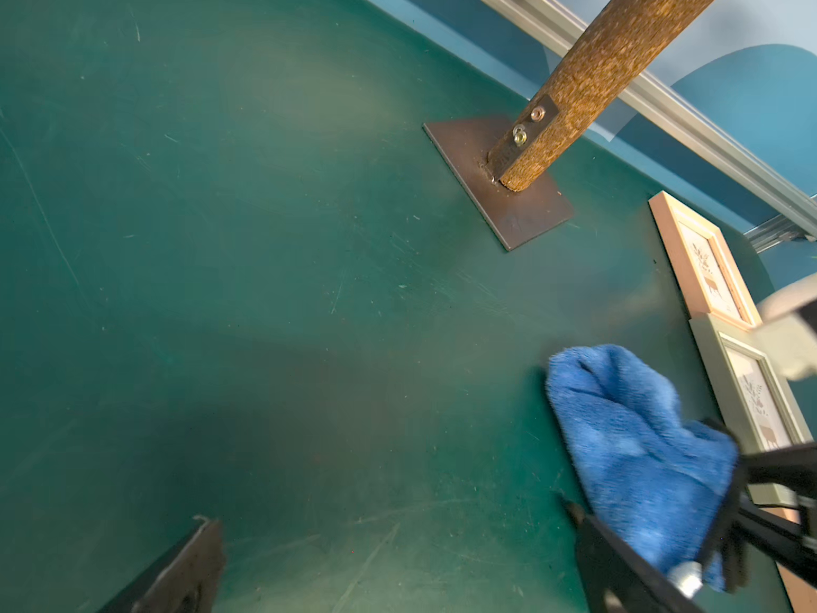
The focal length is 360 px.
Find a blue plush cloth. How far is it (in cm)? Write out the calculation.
Position in the image: (653, 466)
Edge pixels: (586, 497), (678, 398)
Apparent size = √((678 − 586)² + (497 − 398)²) = 135 px
Actual size ≈ 8.3 cm
Distance = focal length × actual size / apparent size = 360 × 8.3 / 135 = 22.1 cm
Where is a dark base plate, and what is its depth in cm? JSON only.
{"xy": [523, 214], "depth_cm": 33.6}
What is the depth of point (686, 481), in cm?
20.7
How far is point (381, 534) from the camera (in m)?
0.178
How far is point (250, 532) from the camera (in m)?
0.155
